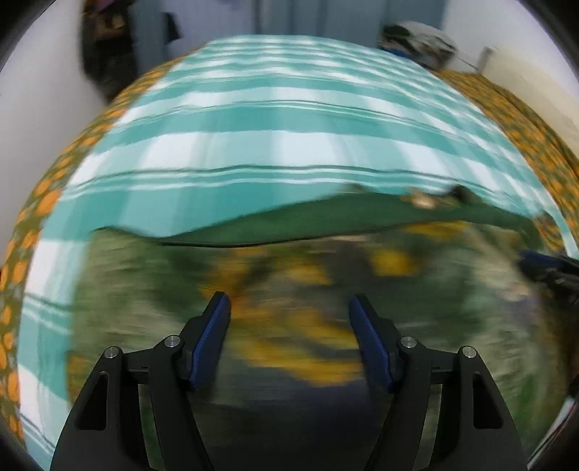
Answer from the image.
Camera-wise, pixel <236, 191> or pixel <166, 78>, which is closer?
Pixel <236, 191> is closer to the camera.
How far apart are pixel <166, 78> and pixel <224, 178> in real space, point to point (centimeters)?
52.6 cm or so.
Which is nearer to us in this shot, pixel <124, 86> or pixel <458, 168>?
Looks like pixel <458, 168>.
Depth of pixel <172, 138> from the viewer (centimeters)?
Close to 25.8 cm.
Distance from pixel <124, 86> to pixel <458, 168> (centimeters)?
Close to 236.5 cm.
